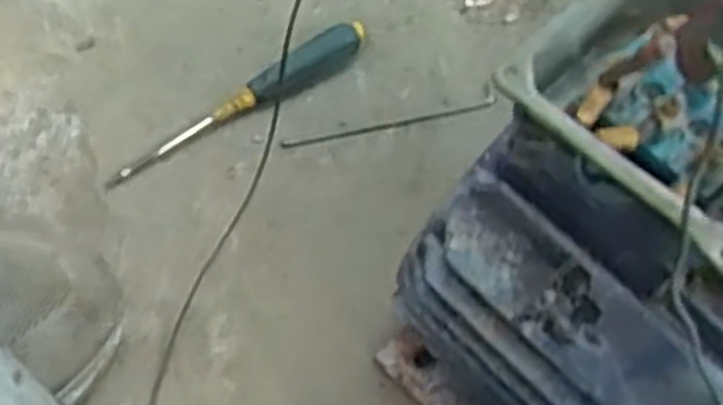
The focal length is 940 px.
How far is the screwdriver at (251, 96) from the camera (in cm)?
59.1
